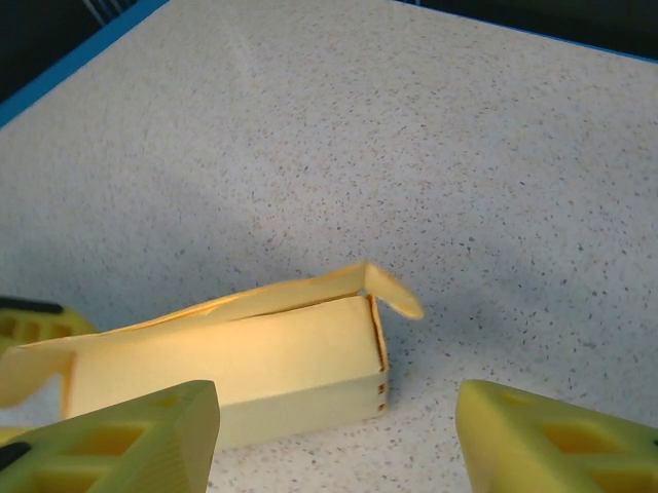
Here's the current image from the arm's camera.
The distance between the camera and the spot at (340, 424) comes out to 10.3 in.
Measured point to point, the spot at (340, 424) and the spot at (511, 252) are 7.1 in apart.
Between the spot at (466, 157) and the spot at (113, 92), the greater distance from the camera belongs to the spot at (113, 92).
